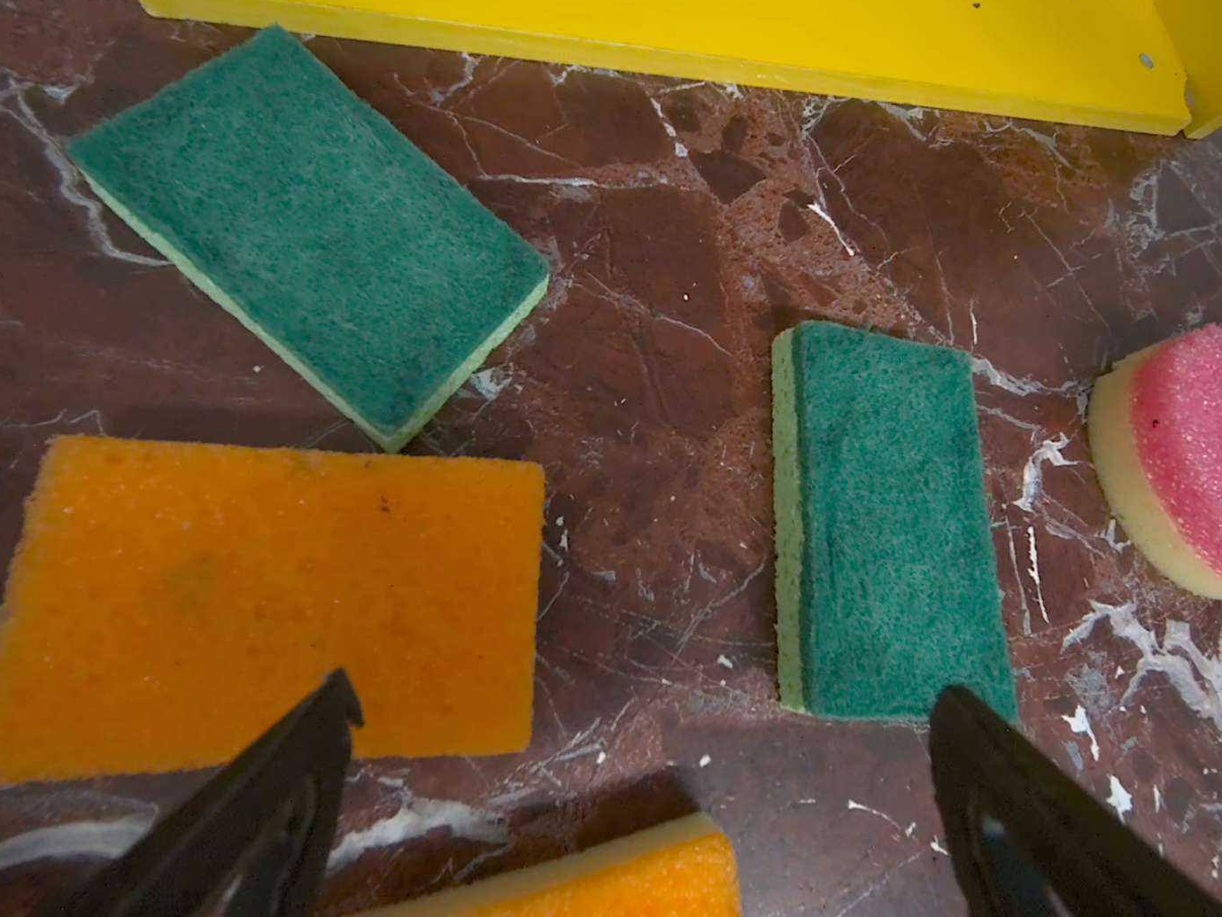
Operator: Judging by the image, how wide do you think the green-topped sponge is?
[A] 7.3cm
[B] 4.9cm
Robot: [A]
